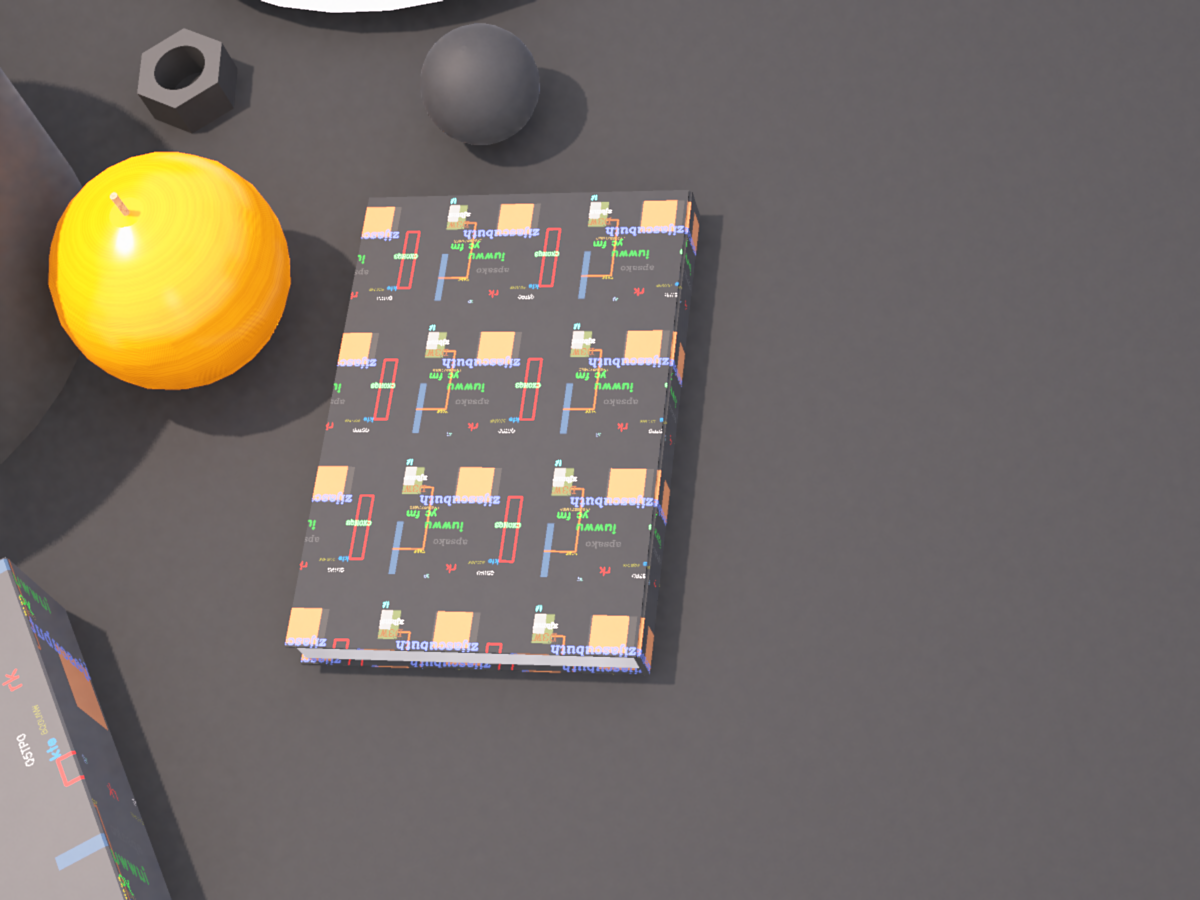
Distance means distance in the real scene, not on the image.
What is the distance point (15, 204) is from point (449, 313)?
151mm

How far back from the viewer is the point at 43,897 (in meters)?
0.643

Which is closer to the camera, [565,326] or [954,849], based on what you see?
[954,849]

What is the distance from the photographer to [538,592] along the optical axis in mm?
686

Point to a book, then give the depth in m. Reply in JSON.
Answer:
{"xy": [501, 435], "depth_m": 0.715}

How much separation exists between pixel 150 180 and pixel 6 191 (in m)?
0.051

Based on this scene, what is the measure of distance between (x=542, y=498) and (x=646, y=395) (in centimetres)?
4.8

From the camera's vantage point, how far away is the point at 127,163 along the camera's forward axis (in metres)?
0.733

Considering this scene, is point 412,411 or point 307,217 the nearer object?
point 412,411

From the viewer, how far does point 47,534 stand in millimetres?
756

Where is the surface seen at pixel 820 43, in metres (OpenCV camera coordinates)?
(0.079, -0.146, 0.777)

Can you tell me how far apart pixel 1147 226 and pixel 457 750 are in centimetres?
28.3

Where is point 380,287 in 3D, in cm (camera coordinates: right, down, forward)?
(-7.6, -5.6, 75.2)

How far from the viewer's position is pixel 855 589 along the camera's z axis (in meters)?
0.680

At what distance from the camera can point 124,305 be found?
2.332 ft

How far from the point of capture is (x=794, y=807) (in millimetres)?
653

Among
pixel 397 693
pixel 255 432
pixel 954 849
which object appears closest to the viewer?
pixel 954 849

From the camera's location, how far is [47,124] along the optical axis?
2.757ft
